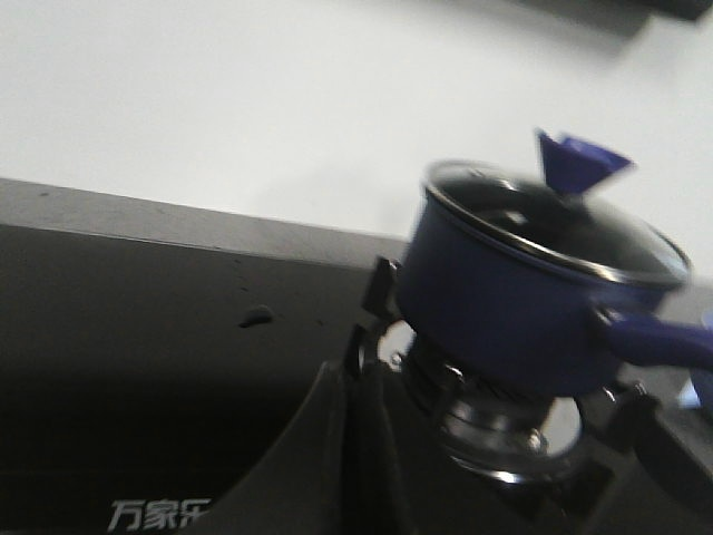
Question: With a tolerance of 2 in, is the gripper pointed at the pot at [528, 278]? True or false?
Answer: False

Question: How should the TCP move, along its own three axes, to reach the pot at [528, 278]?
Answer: Right: 3.5 in, down: 1.6 in and forward: 6.2 in

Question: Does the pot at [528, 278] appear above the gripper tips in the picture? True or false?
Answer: True

